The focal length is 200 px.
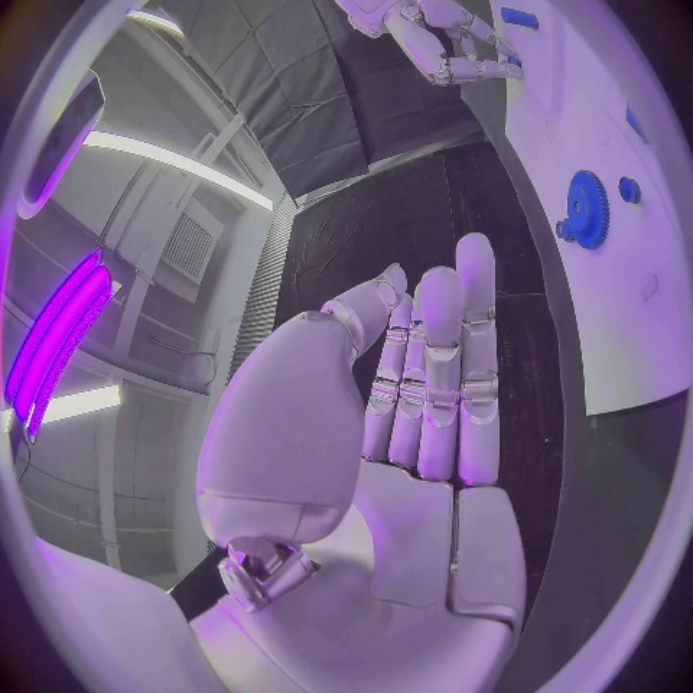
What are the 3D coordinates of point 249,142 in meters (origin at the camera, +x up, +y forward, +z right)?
(2.295, 1.945, -1.398)

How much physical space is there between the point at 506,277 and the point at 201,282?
7.690 feet

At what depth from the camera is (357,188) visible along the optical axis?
1.11 m

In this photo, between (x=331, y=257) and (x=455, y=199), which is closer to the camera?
(x=455, y=199)

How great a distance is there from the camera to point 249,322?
1.32 metres

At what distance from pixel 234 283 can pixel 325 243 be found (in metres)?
1.08

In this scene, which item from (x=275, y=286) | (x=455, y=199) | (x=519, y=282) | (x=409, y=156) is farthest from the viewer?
(x=275, y=286)

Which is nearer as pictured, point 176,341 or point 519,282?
point 519,282

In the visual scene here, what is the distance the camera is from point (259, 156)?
212.6 centimetres

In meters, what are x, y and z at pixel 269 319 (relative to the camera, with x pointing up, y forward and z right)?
(0.145, 1.201, -0.517)

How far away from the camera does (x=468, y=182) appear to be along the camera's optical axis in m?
0.72

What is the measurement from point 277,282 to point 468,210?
3.844ft

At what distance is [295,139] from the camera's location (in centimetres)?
90.8

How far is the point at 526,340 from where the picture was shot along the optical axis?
521 mm

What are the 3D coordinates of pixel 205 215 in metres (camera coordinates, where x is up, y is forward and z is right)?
(1.109, 1.555, -1.507)

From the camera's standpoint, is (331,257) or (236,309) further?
(236,309)

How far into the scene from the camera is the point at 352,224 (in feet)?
3.39

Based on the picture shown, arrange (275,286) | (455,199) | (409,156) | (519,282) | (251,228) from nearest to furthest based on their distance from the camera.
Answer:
1. (519,282)
2. (455,199)
3. (409,156)
4. (275,286)
5. (251,228)

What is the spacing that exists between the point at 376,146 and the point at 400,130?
17.2 cm

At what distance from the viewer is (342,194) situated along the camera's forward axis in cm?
116.8

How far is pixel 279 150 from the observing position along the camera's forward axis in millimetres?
975

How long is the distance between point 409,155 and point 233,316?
1.62 m

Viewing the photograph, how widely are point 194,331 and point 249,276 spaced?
2.444ft
